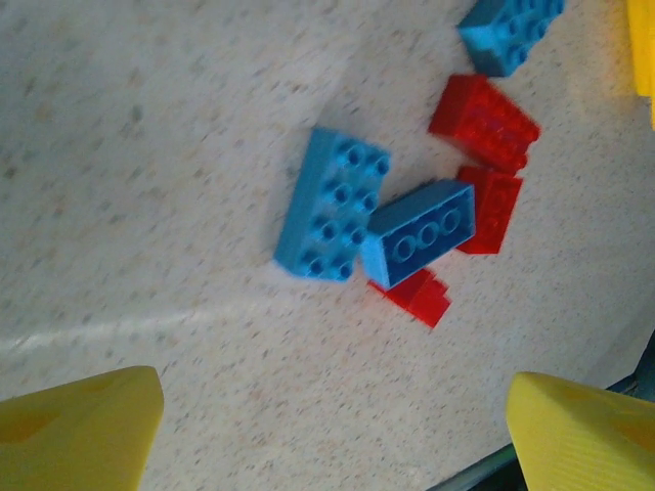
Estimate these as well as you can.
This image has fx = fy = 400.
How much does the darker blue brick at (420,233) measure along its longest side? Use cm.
7.0 cm.
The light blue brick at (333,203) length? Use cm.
6.1 cm.
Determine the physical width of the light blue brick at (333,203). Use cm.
3.5 cm.
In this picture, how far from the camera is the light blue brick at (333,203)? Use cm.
16.3 cm.
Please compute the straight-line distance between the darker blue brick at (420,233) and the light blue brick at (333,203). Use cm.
5.8 cm.
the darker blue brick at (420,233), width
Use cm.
3.7 cm.
